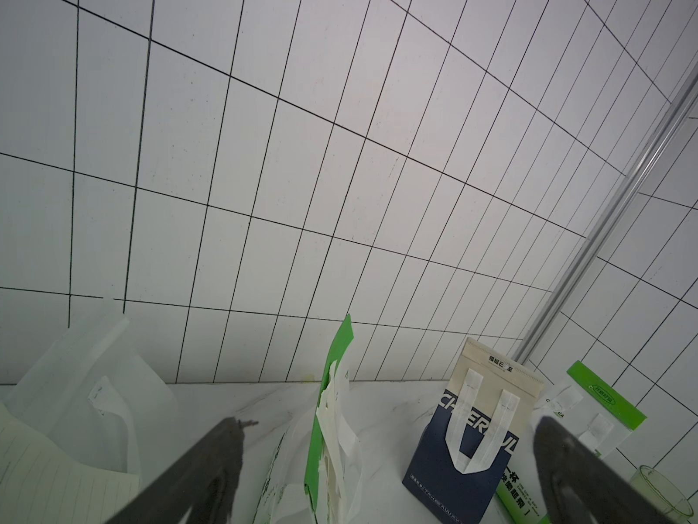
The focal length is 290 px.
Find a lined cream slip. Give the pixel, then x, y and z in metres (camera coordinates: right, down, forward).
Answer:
(37,468), at (-0.191, 0.119, 0.204)

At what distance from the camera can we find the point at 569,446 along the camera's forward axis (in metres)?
0.073

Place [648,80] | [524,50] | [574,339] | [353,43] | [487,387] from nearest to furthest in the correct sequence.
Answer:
[353,43]
[487,387]
[524,50]
[648,80]
[574,339]

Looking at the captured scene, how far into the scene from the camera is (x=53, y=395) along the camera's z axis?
23.1 centimetres

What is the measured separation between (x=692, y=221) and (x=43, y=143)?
3.527ft

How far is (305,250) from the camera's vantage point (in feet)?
1.684

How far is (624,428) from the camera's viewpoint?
1.360ft

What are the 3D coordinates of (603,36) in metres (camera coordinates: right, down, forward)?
(0.455, -0.378, 0.479)

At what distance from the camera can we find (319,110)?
42.4 cm

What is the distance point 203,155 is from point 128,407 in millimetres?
286

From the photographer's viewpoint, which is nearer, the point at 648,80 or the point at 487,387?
the point at 487,387

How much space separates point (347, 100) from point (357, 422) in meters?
0.523

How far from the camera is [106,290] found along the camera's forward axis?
1.508ft

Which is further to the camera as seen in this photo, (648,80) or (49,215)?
(648,80)

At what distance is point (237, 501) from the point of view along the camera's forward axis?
15.76 inches

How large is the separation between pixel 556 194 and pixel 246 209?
633mm

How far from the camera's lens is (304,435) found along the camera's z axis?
0.483 meters

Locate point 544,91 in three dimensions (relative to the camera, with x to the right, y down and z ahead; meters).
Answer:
(0.354, -0.288, 0.496)
